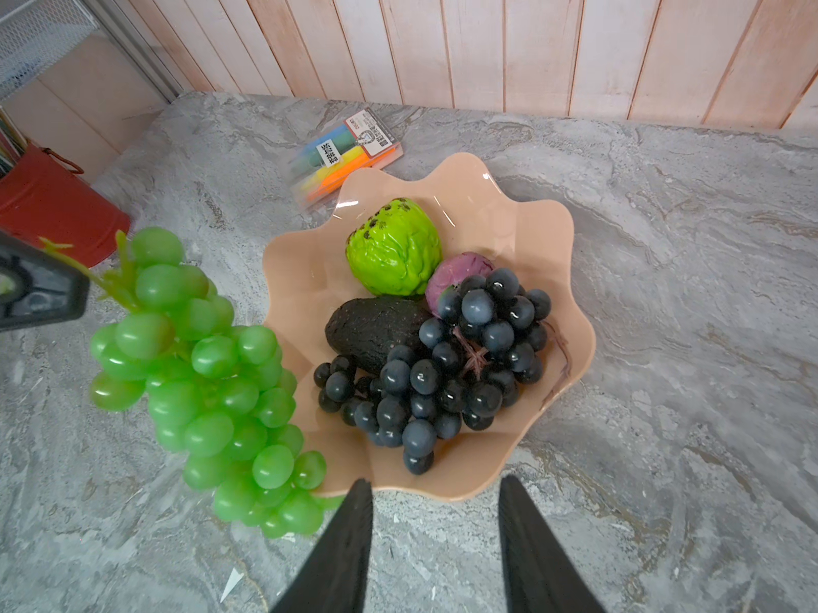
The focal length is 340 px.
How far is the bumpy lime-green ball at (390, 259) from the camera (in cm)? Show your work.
Physical size ≈ 6.9 cm
Edges: (362, 284), (432, 224)
Size in pixels = √((432 - 362)² + (284 - 224)²) = 92 px
Distance from the camera = focal length · physical size / size in pixels = 340 · 6.9 / 92 = 25.5 cm
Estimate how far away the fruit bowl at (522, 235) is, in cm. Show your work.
Physical size ≈ 24.2 cm
Edges: (400, 179), (462, 499)
Size in pixels = √((462 - 400)² + (499 - 179)²) = 326 px
Distance from the camera = focal length · physical size / size in pixels = 340 · 24.2 / 326 = 25.2 cm
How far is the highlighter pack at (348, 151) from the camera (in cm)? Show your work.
Physical size ≈ 12.7 cm
Edges: (292, 184), (387, 129)
Size in pixels = √((387 - 292)² + (184 - 129)²) = 110 px
Distance from the camera = focal length · physical size / size in pixels = 340 · 12.7 / 110 = 39.3 cm
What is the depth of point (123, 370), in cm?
13.5
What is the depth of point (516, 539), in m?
0.08
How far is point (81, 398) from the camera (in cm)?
34.4
